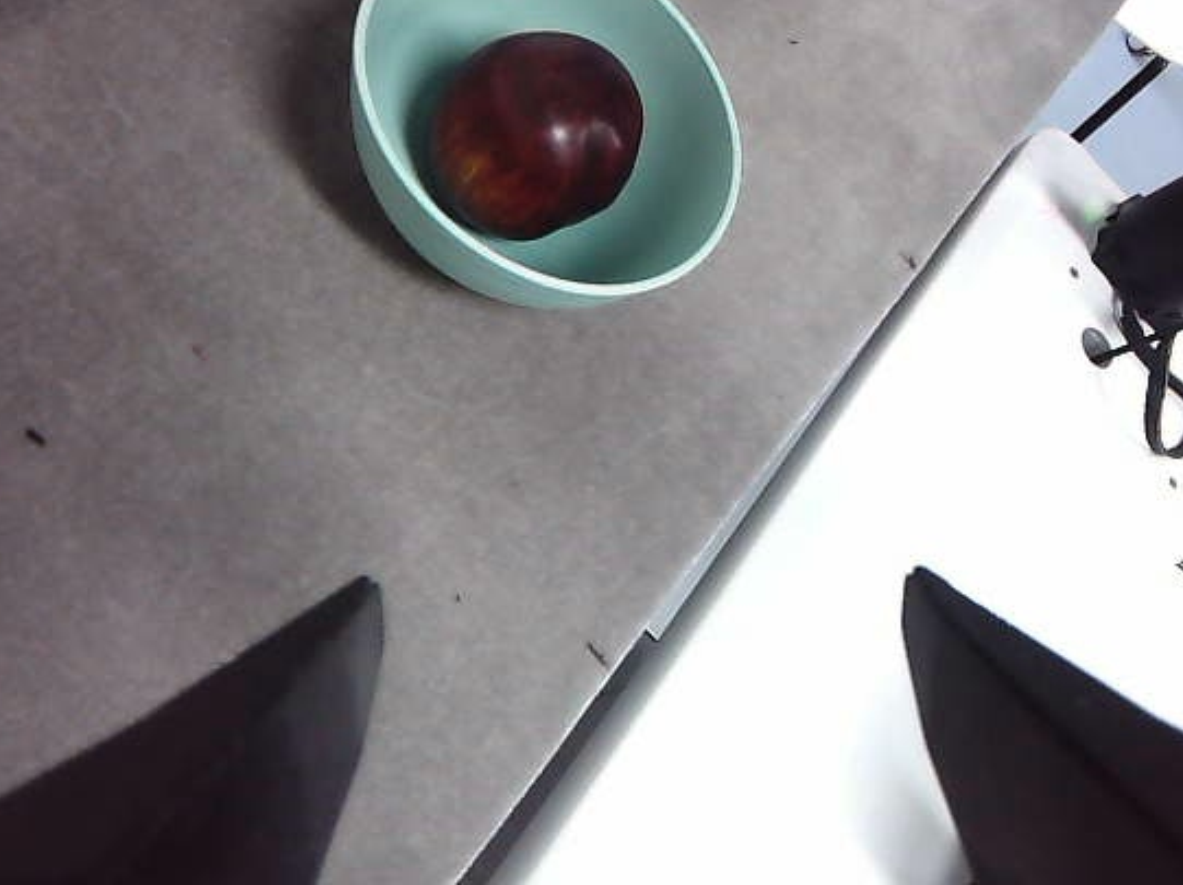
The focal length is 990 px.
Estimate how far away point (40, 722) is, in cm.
22.5
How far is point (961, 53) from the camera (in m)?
0.489
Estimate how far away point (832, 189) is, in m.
0.411
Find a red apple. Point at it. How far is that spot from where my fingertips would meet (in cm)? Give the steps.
Where the fingertips would meet: pixel (654, 600), depth ≈ 12.3 cm
Red apple: pixel (539, 119), depth ≈ 27.8 cm
Ahead = object depth - fingertip depth = 27.8 - 12.3 = 15.5 cm
Right of the fingertips ≈ -3.1 cm
Down from the fingertips ≈ -9.8 cm
Total distance = √(ahead² + right² + down²) = √(15.5² + (-3.1)² + (-9.8)²) = 18.6 cm
